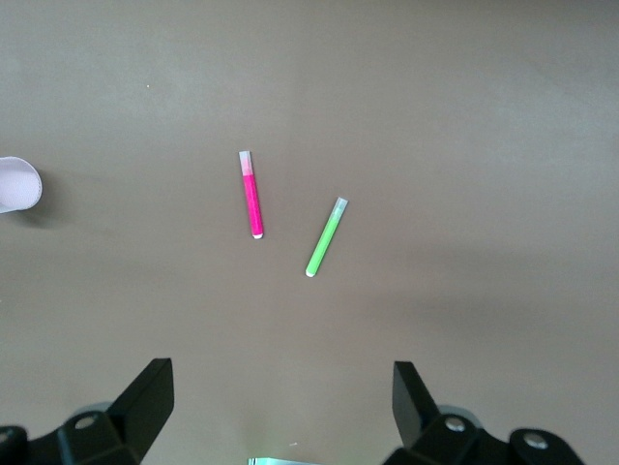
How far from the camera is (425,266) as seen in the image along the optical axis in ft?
1.940

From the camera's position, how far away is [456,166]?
1.828 feet

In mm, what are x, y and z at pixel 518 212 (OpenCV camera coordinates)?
(317, -33, 569)

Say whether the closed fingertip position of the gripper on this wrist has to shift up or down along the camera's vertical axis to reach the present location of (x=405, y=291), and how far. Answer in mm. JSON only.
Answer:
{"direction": "down", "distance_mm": 32}

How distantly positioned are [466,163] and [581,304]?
302mm

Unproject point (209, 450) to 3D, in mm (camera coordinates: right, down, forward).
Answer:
(-187, 395, 676)

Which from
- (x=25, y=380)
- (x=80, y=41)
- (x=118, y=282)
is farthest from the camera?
(x=25, y=380)

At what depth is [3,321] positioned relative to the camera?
24.87 inches

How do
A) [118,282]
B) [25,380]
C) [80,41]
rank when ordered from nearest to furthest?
[80,41]
[118,282]
[25,380]

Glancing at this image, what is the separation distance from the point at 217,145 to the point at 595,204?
0.579 metres

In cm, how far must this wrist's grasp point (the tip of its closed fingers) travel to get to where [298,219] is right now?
42.5

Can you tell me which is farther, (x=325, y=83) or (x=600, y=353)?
(x=600, y=353)

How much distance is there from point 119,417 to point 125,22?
1.919 feet

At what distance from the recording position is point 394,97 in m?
0.539

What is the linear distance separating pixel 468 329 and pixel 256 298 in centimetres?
35.1

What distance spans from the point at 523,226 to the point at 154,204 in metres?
0.574

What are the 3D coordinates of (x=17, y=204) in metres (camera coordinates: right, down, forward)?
(-0.432, -0.043, 0.544)

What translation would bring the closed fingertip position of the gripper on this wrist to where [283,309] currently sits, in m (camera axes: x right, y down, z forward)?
(-0.035, 0.064, 0.450)

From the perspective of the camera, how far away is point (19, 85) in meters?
0.550

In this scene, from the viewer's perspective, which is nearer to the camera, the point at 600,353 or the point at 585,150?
the point at 585,150

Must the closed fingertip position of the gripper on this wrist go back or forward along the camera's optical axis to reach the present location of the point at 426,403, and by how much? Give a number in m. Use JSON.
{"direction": "back", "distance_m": 0.048}

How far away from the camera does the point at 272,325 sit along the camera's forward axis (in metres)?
0.620

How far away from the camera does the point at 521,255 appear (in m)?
0.583

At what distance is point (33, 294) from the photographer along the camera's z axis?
619 mm

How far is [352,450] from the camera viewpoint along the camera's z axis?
26.28 inches

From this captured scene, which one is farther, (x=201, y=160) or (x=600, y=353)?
(x=600, y=353)

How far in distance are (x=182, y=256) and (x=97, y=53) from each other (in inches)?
12.61
